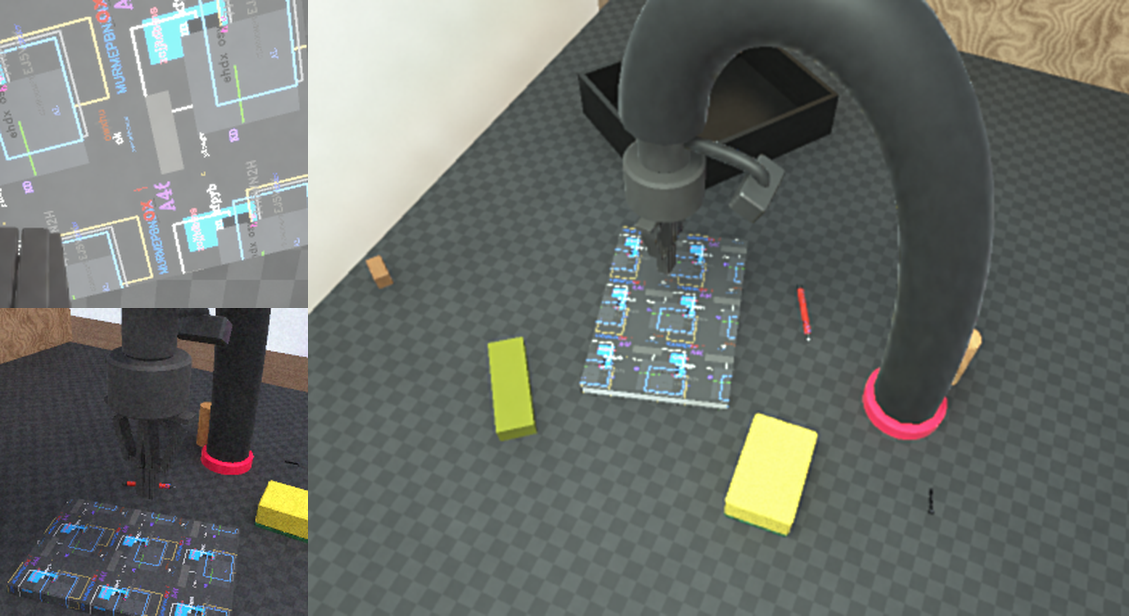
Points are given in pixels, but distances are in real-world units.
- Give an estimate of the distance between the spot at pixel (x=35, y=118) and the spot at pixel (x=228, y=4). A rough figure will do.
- 8 centimetres
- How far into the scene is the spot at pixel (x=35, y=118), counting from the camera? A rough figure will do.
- 25 centimetres
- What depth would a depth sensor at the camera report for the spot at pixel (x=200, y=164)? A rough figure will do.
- 27 centimetres
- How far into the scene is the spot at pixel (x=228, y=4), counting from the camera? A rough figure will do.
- 24 centimetres
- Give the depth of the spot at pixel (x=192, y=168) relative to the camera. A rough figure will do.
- 27 centimetres
